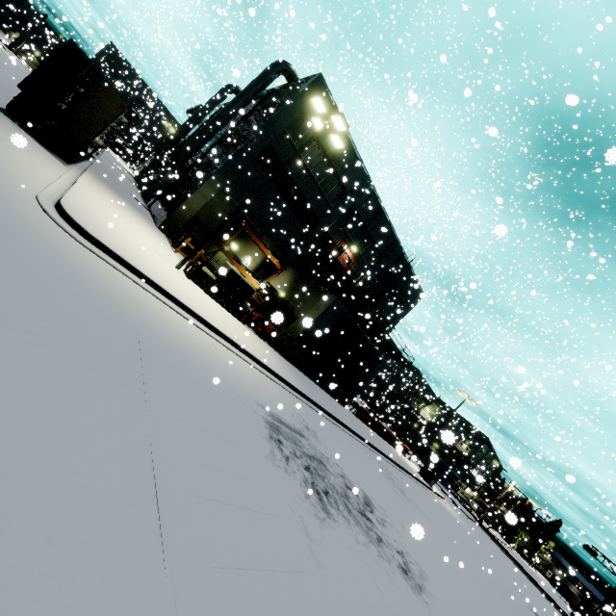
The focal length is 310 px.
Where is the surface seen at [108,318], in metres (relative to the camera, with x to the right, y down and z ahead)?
(-3.74, 0.19, 5.76)

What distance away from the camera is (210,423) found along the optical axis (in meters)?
5.68

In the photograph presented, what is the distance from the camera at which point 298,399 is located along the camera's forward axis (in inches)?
549

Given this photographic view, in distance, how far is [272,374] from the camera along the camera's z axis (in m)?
13.2

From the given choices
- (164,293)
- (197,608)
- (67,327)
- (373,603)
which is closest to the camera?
(197,608)

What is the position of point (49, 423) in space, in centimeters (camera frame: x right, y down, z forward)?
(-258, 115, 307)

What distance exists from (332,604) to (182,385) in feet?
13.8

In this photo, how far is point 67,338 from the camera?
14.3ft

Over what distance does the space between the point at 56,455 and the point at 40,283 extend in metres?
3.31

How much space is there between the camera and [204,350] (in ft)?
28.7

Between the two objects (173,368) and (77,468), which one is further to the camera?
(173,368)

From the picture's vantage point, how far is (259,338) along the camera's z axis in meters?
17.3

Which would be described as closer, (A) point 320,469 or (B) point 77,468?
(B) point 77,468

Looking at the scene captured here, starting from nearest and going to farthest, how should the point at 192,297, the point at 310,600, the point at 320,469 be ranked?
the point at 310,600
the point at 320,469
the point at 192,297

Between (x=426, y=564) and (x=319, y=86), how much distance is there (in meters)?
25.7

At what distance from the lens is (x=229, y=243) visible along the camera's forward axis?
22.7 meters

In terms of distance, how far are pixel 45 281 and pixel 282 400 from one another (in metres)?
8.15

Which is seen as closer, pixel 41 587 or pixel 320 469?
pixel 41 587

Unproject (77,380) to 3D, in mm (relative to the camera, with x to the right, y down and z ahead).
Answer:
(-2887, 910, 3857)

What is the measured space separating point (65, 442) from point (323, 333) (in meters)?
17.3

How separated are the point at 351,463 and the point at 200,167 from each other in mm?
23519

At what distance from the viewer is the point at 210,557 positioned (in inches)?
131

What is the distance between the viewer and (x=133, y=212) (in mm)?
16938
